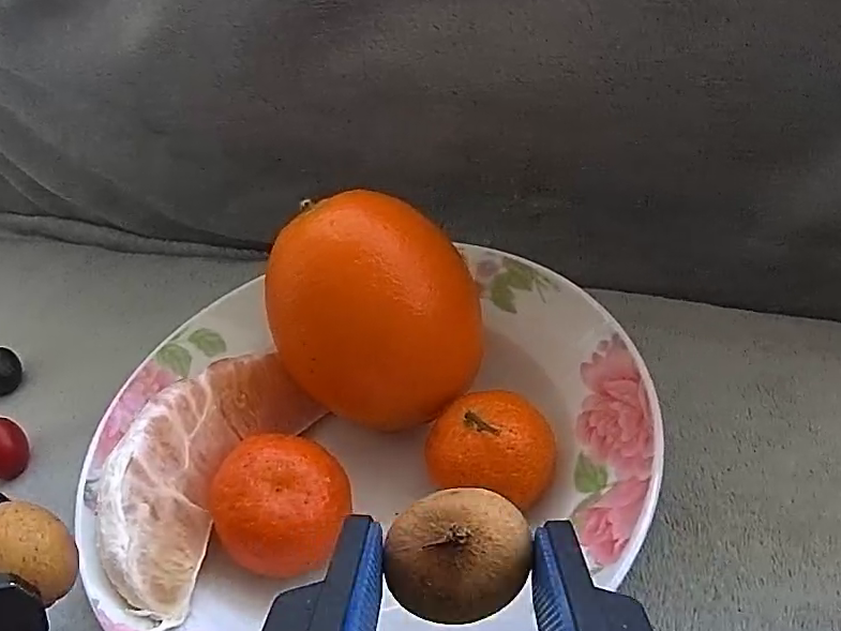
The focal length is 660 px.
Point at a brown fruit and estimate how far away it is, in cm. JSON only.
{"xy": [459, 553], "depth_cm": 11.4}
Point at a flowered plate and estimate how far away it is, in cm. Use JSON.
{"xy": [554, 345], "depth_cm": 21.1}
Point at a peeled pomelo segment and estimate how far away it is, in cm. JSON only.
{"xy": [155, 524], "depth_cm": 16.8}
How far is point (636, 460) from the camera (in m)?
0.169
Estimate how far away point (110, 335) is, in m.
0.291
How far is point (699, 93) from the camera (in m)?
0.187
